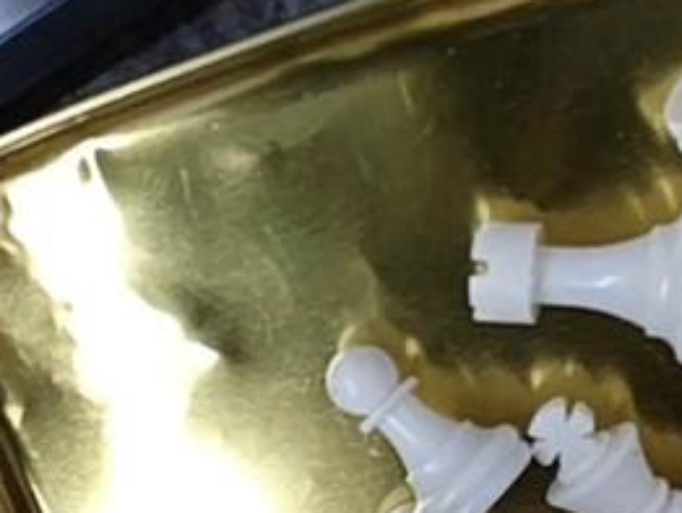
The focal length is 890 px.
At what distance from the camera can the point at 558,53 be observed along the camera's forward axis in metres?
0.092

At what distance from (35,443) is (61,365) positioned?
14 mm

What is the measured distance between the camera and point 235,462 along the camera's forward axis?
0.369 ft

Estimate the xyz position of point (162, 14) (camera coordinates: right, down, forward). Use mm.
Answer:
(-21, -27, 99)

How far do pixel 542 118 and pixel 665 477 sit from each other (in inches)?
1.83

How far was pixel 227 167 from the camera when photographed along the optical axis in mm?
102

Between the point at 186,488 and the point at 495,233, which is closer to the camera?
the point at 495,233

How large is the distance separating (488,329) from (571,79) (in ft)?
0.098

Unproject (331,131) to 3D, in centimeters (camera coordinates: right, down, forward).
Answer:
(-0.1, -1.4, 9.9)

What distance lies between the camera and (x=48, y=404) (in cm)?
11.6

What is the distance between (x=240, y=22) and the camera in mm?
99

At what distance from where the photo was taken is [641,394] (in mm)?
101

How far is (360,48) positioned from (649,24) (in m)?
0.031

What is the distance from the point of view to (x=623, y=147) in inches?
3.71

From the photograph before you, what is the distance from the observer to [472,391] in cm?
10.4

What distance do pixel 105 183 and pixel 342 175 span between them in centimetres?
2.9

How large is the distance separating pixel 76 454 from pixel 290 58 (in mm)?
62

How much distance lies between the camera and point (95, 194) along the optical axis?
0.347 feet

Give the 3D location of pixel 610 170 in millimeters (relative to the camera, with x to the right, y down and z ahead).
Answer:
(30, -9, 95)
